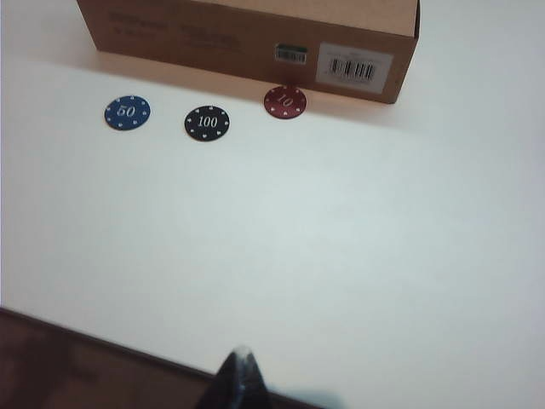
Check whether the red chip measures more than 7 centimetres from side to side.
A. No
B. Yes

A. No

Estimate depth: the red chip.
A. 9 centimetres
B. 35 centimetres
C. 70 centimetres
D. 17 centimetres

B. 35 centimetres

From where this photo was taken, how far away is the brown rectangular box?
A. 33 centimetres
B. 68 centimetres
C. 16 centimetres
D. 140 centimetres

A. 33 centimetres

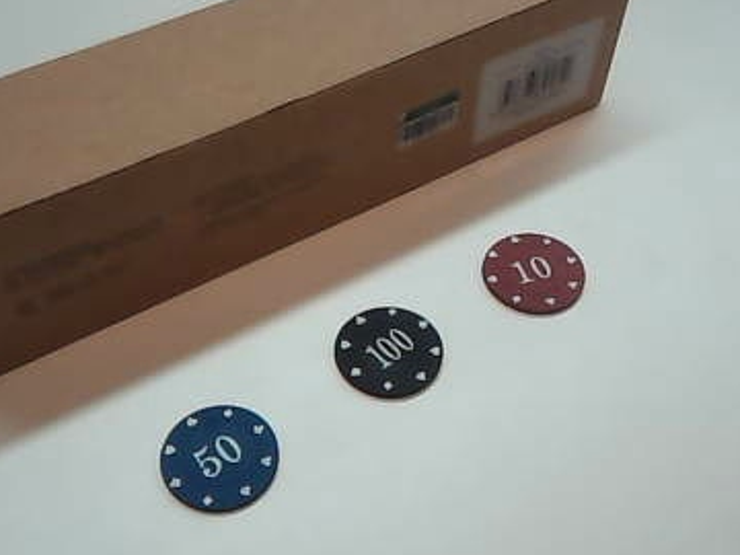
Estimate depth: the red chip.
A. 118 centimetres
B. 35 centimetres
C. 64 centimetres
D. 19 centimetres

B. 35 centimetres

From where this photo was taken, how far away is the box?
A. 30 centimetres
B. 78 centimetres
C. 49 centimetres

A. 30 centimetres

